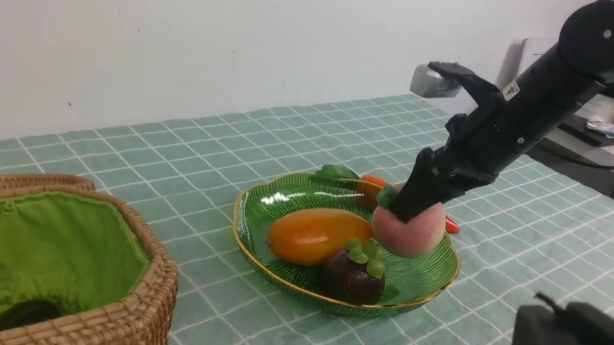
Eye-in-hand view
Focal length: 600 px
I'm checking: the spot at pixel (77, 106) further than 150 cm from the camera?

No

